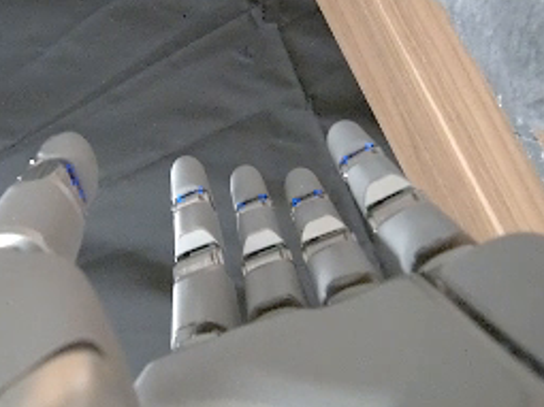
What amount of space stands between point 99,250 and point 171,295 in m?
0.113

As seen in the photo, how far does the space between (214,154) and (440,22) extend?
33.6cm

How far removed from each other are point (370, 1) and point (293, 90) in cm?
19.1

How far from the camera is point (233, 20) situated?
0.571m

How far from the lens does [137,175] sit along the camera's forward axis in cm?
59.5

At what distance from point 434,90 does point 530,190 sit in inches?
3.72

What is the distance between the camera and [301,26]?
0.566 m

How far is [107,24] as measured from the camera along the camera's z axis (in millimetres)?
582

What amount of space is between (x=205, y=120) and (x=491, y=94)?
36.3 cm

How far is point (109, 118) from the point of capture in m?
0.590

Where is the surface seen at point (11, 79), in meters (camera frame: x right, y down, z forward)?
(-0.356, -0.156, 0.596)

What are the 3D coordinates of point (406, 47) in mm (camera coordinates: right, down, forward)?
(94, -105, 367)

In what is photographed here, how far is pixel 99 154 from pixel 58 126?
6.8 cm

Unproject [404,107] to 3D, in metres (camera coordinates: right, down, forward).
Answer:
(0.110, -0.077, 0.438)

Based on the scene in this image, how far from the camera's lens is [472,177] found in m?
0.374

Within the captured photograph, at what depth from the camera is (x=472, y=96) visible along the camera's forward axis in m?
0.309

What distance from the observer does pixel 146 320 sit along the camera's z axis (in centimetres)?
61.0

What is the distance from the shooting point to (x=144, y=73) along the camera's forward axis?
22.97 inches
